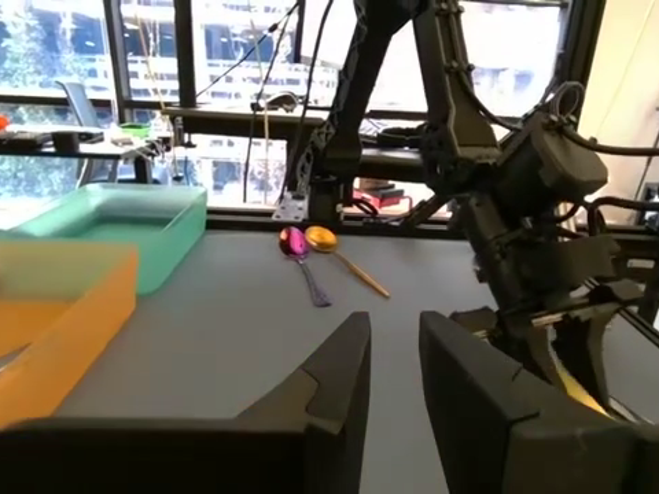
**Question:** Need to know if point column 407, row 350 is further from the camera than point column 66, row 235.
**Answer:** No.

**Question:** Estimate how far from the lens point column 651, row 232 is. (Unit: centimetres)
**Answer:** Roughly 74.1 cm.

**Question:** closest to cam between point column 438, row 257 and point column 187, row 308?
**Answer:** Point column 187, row 308.

